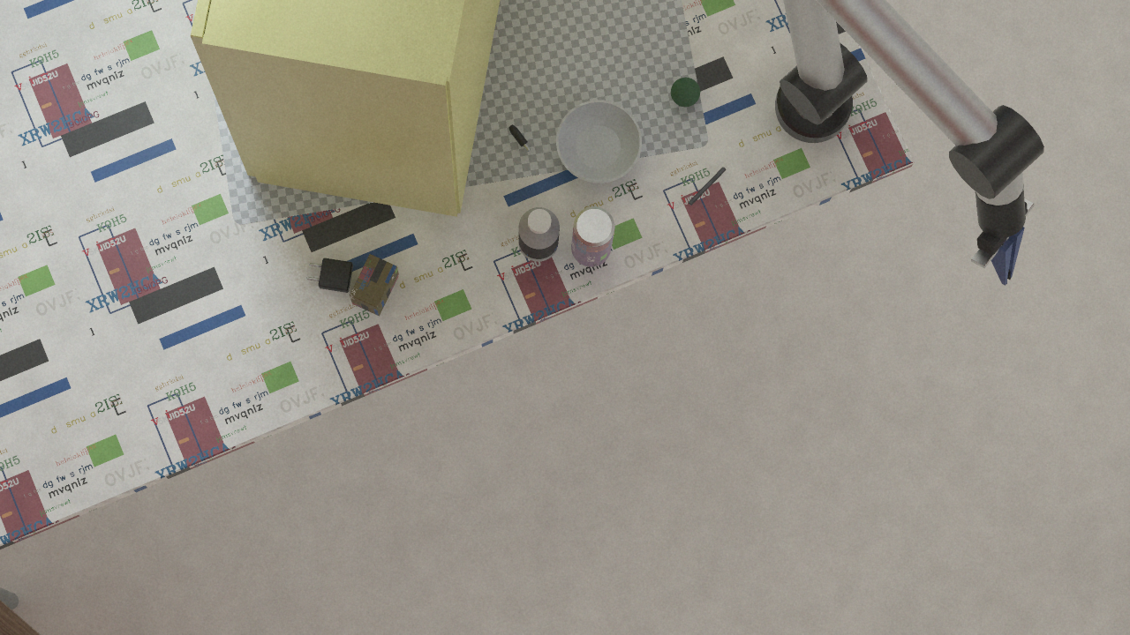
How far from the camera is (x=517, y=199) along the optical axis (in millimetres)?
3461

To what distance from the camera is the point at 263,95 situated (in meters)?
3.01

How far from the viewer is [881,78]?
4.32 m

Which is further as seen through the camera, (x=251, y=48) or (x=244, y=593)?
(x=244, y=593)

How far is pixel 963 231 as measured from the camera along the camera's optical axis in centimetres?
427.5

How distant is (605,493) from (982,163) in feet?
4.17

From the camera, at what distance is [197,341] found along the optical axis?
3416 millimetres

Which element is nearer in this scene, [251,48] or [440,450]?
[251,48]

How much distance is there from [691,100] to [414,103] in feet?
2.08

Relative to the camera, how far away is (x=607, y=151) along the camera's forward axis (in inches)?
136.66

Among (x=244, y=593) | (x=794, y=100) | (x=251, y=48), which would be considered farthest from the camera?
(x=244, y=593)

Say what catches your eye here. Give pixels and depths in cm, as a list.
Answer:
- ball (685, 92): 345.2 cm
- box (374, 285): 337.5 cm

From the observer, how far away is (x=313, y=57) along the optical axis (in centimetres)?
283.1

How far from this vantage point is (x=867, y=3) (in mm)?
3051

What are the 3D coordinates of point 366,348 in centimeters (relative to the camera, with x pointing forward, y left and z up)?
(341.9, 26.2, -4.1)

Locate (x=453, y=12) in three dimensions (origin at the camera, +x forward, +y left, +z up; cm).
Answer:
(284.4, 12.3, 33.5)

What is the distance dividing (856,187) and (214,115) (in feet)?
2.85

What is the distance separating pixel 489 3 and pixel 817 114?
0.45 meters
